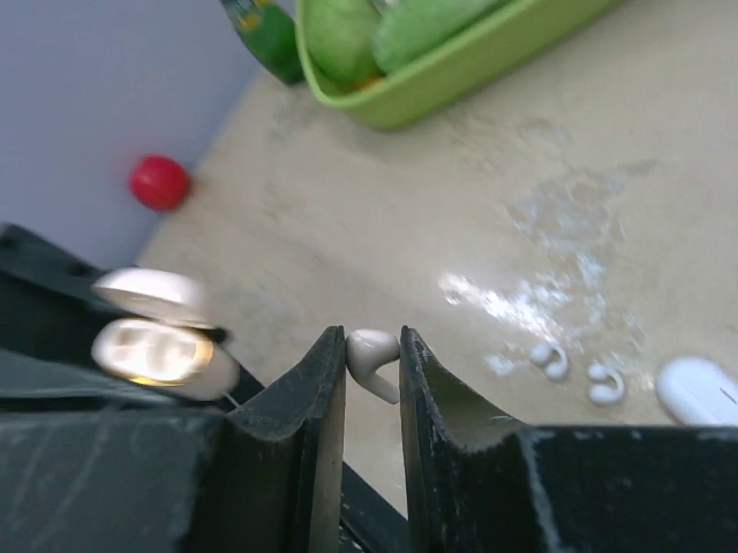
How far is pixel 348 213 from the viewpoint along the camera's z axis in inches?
19.30

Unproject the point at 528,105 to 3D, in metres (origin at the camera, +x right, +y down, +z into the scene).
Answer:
(0.141, -0.167, 0.423)

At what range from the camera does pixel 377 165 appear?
1.622 feet

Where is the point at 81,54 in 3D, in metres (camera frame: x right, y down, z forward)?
(-0.369, -0.284, 0.556)

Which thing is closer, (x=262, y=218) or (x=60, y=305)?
(x=60, y=305)

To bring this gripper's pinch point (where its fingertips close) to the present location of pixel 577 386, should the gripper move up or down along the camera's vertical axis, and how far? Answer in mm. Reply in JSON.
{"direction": "down", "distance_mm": 55}

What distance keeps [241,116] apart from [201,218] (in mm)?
167

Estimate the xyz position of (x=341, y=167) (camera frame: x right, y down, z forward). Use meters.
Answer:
(-0.042, -0.133, 0.521)

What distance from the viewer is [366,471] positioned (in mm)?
376

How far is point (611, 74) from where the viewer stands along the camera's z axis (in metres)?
0.391

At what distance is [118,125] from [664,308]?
672 mm

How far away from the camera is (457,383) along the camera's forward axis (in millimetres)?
95

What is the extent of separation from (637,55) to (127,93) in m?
0.606

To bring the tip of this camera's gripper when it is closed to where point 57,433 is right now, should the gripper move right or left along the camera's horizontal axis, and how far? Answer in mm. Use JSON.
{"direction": "left", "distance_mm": 22}

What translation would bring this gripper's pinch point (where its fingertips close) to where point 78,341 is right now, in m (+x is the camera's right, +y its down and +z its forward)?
(-0.144, 0.010, 0.069)

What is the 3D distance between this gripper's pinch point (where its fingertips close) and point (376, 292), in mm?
287

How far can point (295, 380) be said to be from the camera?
0.311 feet

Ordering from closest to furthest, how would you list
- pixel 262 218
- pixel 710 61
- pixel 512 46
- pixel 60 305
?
pixel 60 305
pixel 710 61
pixel 512 46
pixel 262 218

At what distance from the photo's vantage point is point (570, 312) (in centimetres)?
34.0

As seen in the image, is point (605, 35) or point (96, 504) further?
point (605, 35)

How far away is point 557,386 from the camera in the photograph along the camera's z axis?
0.327 metres

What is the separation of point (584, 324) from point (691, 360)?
0.235 feet

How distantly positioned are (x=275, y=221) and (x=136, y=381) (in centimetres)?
39.1

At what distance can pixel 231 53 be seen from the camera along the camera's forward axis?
0.677 metres

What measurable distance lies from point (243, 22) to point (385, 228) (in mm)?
314

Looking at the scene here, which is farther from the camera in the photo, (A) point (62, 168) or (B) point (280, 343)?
(A) point (62, 168)

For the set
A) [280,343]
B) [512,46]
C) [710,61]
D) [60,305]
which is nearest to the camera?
[60,305]
